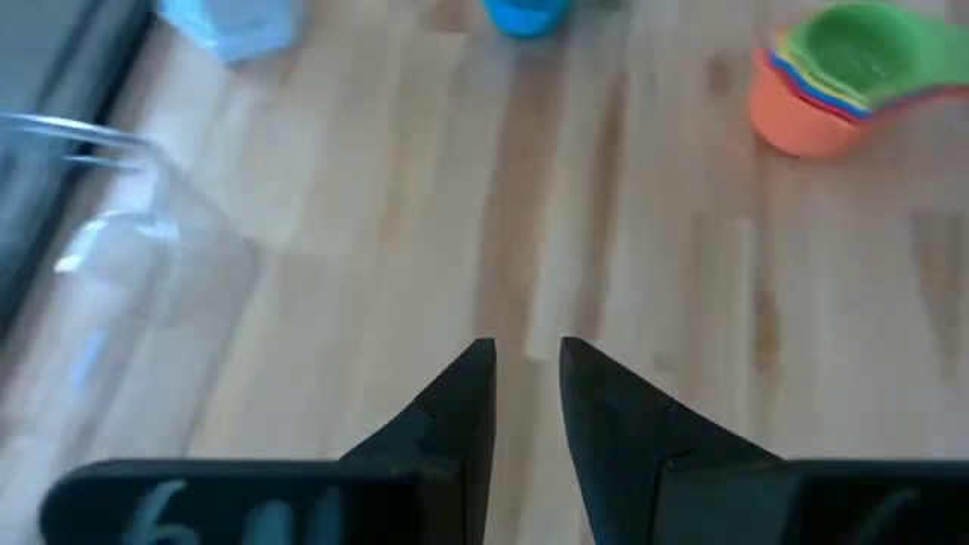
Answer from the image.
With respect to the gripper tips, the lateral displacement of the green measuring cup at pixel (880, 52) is twenty-two centimetres to the right.
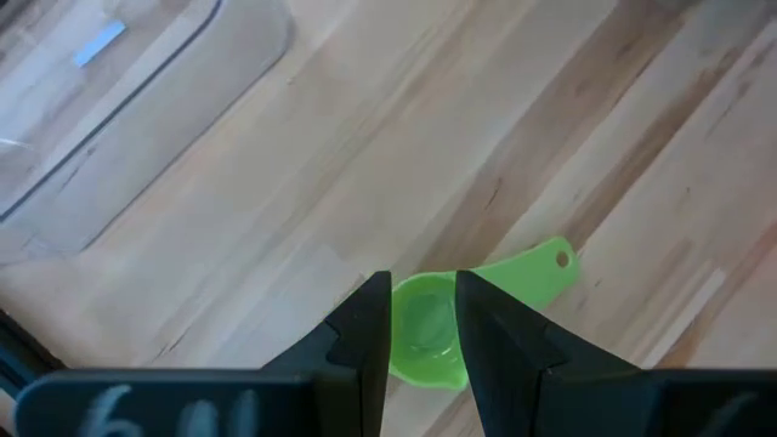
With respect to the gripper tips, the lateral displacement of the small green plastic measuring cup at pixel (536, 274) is eight centimetres to the right.
